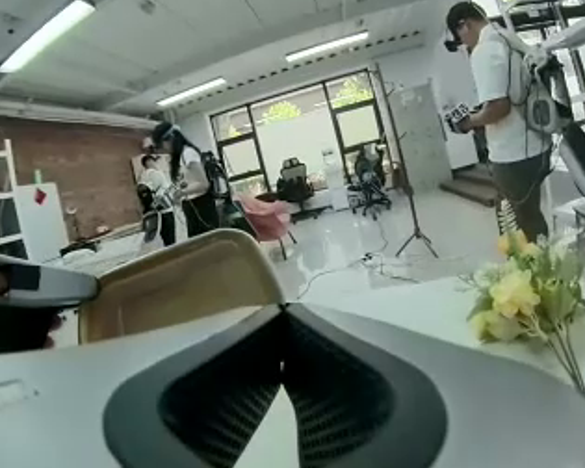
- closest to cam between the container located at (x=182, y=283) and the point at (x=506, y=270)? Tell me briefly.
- The container located at (x=182, y=283), by the look of it.
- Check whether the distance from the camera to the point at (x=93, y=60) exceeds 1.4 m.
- yes
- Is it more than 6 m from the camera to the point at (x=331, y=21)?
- no
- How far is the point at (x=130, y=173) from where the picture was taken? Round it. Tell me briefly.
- 4.2 m from the camera.
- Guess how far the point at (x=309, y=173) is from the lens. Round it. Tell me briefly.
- Depth: 4.4 m.
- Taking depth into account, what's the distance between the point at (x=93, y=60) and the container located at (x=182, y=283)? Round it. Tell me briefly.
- ~3.6 m
